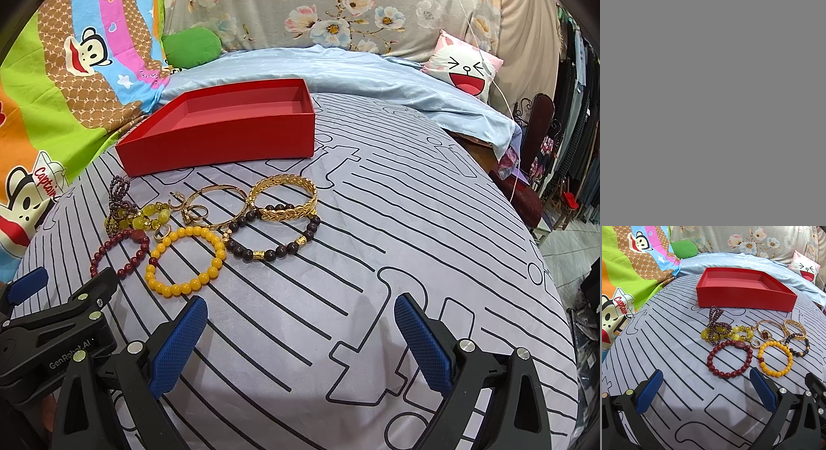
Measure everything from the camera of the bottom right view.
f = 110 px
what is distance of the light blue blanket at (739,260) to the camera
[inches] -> 25.0 in
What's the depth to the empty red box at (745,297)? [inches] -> 8.0 in
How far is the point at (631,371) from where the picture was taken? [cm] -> 12.3 cm
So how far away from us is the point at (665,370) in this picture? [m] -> 0.131 m
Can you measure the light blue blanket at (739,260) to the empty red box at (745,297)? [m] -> 0.677 m
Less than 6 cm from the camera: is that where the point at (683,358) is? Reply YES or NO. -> NO
